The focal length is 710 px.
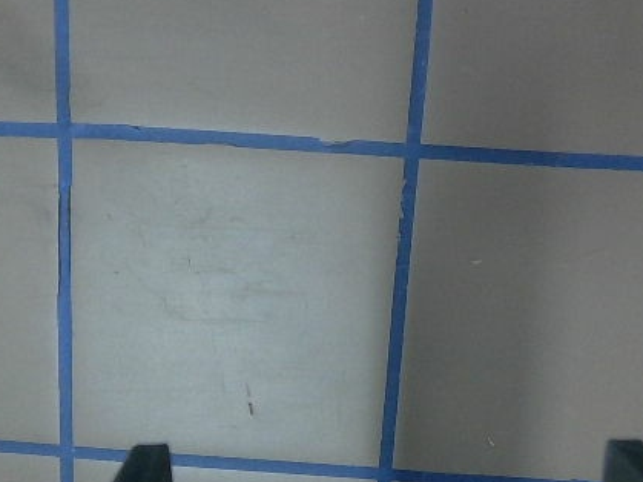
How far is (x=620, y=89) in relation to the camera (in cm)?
48.4

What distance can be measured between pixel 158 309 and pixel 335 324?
0.127m

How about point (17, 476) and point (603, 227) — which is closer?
point (603, 227)

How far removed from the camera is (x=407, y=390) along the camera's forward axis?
19.92 inches

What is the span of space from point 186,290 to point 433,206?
185 millimetres

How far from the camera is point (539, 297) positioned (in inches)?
19.56

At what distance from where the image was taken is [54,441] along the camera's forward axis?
0.520m

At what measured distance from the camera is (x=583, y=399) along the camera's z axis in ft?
1.645

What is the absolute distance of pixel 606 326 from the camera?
497mm

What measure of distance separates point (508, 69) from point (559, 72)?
34 millimetres

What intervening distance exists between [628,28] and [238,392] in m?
0.367

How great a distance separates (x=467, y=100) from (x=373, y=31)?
0.258 feet

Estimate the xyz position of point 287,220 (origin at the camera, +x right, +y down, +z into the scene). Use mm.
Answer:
(-24, -14, 499)

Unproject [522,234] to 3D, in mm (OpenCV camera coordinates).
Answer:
(140, -5, 494)

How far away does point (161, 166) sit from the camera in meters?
0.500

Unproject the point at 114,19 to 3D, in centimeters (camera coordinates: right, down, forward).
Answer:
(-14.1, -15.0, 49.3)

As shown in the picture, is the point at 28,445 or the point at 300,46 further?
the point at 28,445

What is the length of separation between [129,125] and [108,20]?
71mm

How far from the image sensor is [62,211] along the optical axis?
506 millimetres

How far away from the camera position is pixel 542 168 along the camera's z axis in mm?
490
